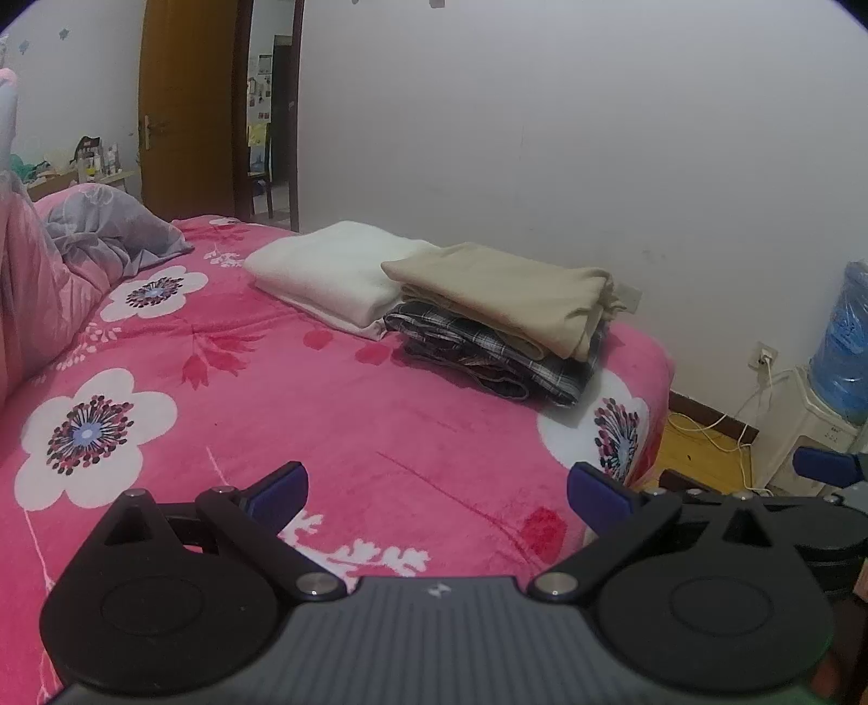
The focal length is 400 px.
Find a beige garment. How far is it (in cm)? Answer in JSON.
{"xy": [541, 307], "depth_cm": 40.1}
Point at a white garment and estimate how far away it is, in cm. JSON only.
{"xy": [326, 273], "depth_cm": 56.8}
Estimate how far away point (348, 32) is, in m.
1.241
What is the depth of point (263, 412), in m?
0.405
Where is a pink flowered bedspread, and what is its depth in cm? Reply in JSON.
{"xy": [194, 383], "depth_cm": 43.9}
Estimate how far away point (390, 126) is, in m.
1.334
